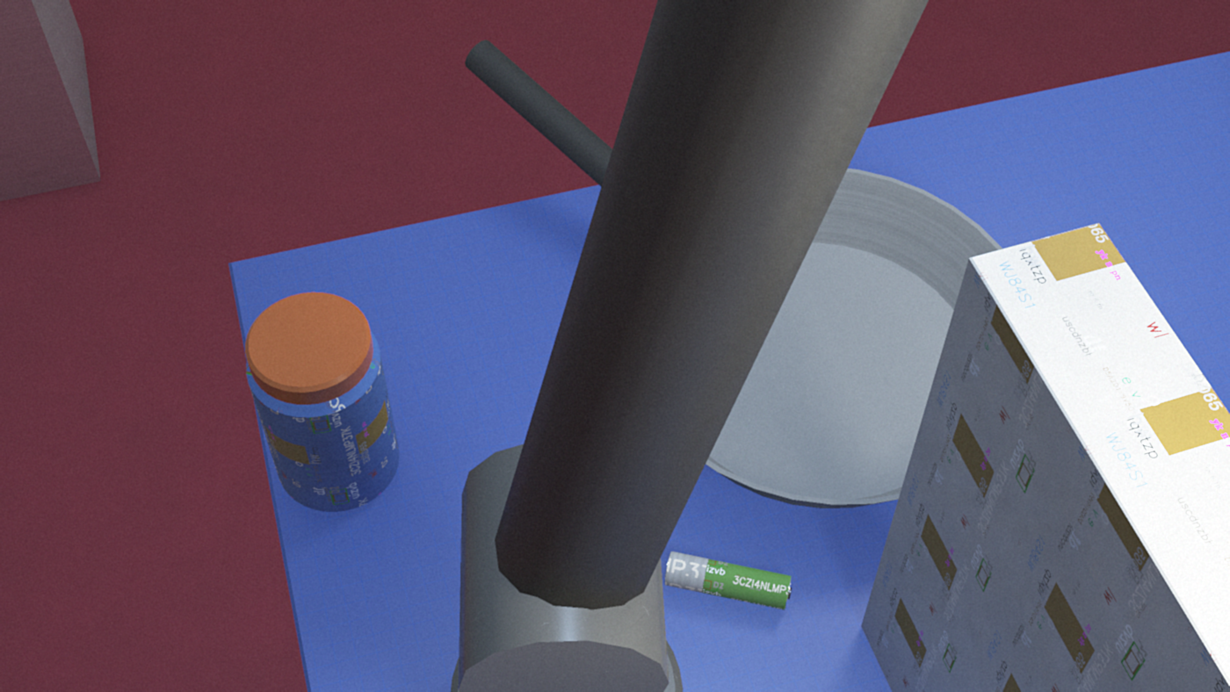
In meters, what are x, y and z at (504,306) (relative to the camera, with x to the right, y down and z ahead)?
(-0.067, -0.024, 0.950)

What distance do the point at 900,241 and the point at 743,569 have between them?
25.1 centimetres

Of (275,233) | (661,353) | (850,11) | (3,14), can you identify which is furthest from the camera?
(275,233)

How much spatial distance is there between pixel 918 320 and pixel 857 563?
0.169 m

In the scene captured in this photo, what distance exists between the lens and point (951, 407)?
632mm

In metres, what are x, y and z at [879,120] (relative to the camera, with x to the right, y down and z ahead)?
(0.345, -0.294, 2.044)

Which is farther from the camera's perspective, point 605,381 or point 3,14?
point 3,14

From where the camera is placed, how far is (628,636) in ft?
2.055

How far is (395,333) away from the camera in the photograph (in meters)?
0.937

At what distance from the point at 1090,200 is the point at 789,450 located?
282mm

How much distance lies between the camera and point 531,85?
967 mm

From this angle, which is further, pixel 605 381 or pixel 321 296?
pixel 321 296

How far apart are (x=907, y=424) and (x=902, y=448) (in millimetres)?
17

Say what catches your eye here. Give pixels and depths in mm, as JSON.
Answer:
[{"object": "battery", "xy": [727, 580], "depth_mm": 821}]

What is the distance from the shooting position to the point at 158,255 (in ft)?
6.246

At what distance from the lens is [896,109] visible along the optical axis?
2.056 metres

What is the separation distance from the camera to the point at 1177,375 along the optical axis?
54.7 cm

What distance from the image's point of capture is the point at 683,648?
817 millimetres
